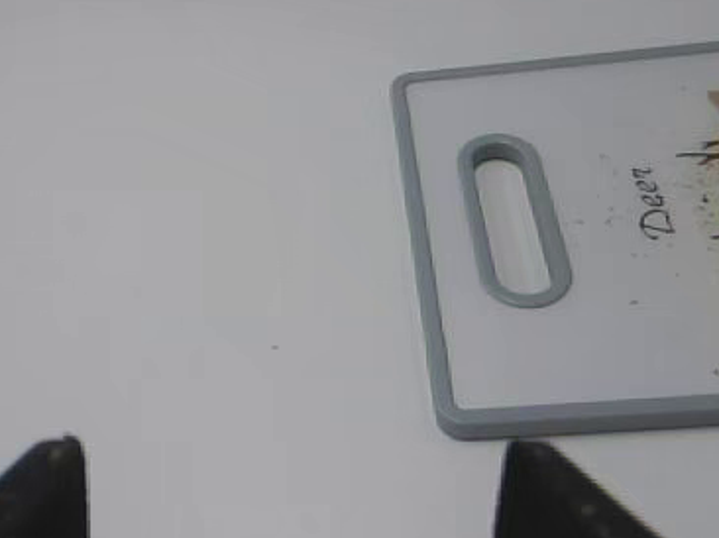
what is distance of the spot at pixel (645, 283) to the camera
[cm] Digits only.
43.9

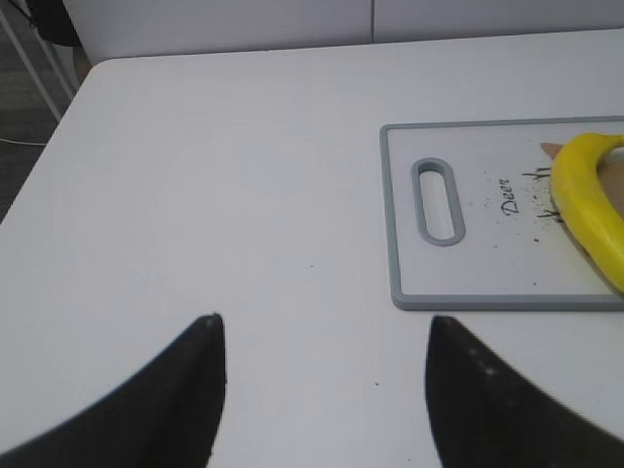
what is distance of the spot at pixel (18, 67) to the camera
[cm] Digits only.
210.1

